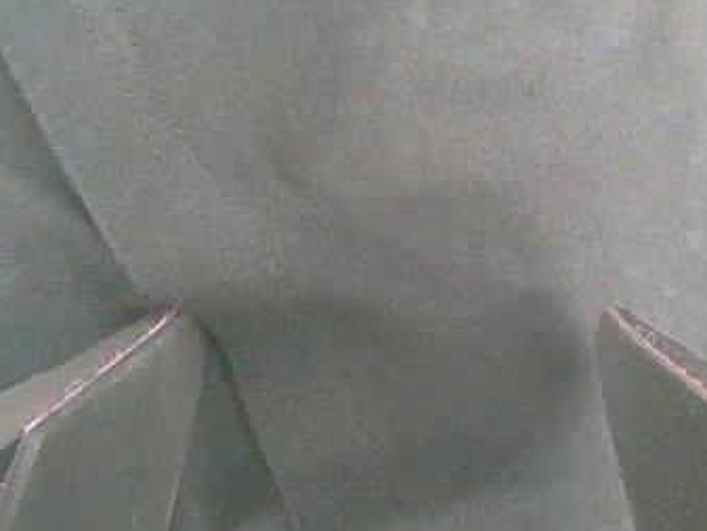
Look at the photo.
Give the depth of the surface at (355, 439) relative to the camera.
1. 42 millimetres 2. 299 millimetres 3. 81 millimetres 4. 156 millimetres
4.

What depth does the camera see the surface at (622, 103) at?
1. 153 millimetres 2. 326 millimetres 3. 1471 millimetres 4. 692 millimetres
1.

Is distance camera to the surface at (338, 347) smaller than 70 millimetres?
1. No 2. Yes
1.

Distance of the surface at (649, 236) from the lens?
1. 158 millimetres 2. 105 millimetres 3. 70 millimetres 4. 46 millimetres
1.

Based on this photo, what's the distance between the surface at (622, 103) and the surface at (355, 439)?
1. 46 millimetres 2. 27 millimetres 3. 81 millimetres
3.

